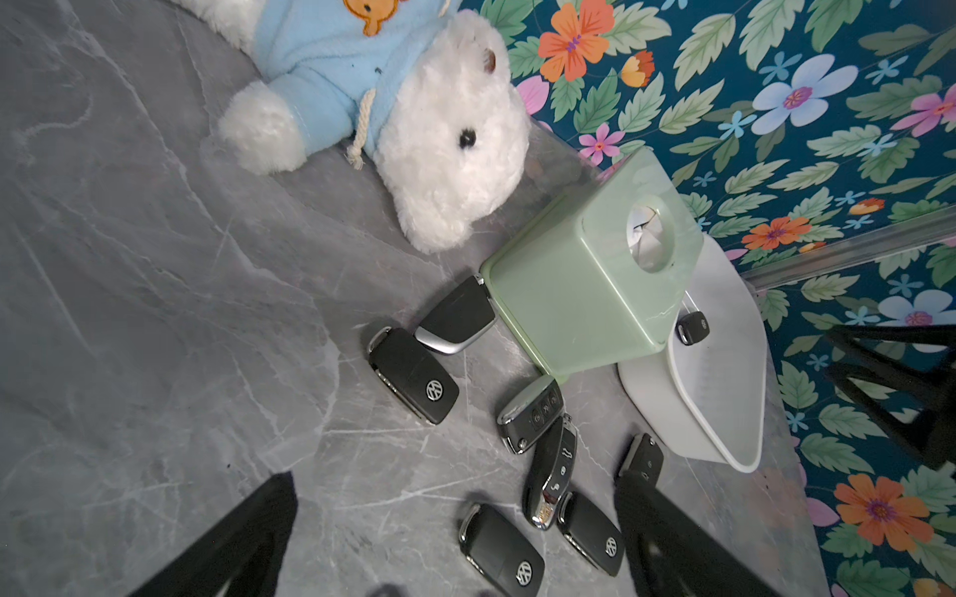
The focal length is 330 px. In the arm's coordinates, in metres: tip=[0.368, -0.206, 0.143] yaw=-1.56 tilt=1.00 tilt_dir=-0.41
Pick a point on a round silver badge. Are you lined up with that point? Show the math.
Round silver badge: at (433, 390)
Going straight down, the gripper lands at: (345, 472)
Offset right in the image: about 0.046 m
Offset up in the image: about 0.045 m
Image right, in the arm's axes = (cos(yaw), sin(yaw)) = (cos(-1.56), sin(-1.56)) = (0.011, -1.000)
Image up, in the arm's axes = (-sin(yaw), cos(yaw)) = (1.000, 0.011)
Move = offset right * image right + offset up * image up = 0.046 * (0.011, -1.000) + 0.045 * (1.000, 0.011) = (0.046, -0.046) m
Goal = tip + move = (0.368, -0.206) + (0.046, -0.046) = (0.414, -0.252) m
Length of the move = sqrt(0.046^2 + (-0.046)^2) = 0.065 m
Lined up (within 0.02 m)? 0.065 >= 0.02, so no
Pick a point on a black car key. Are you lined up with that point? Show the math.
Black car key: at (499, 550)
Going straight down, the gripper lands at: (345, 472)
Offset right in the image: about 0.101 m
Offset up in the image: about -0.045 m
Image right, in the arm's axes = (cos(yaw), sin(yaw)) = (cos(-1.56), sin(-1.56)) = (0.011, -1.000)
Image up, in the arm's axes = (-sin(yaw), cos(yaw)) = (1.000, 0.011)
Move = offset right * image right + offset up * image up = 0.101 * (0.011, -1.000) + (-0.045) * (1.000, 0.011) = (-0.044, -0.101) m
Goal = tip + move = (0.368, -0.206) + (-0.044, -0.101) = (0.324, -0.307) m
Length of the move = sqrt((-0.044)^2 + (-0.101)^2) = 0.110 m
Lined up (within 0.02 m)? 0.110 >= 0.02, so no
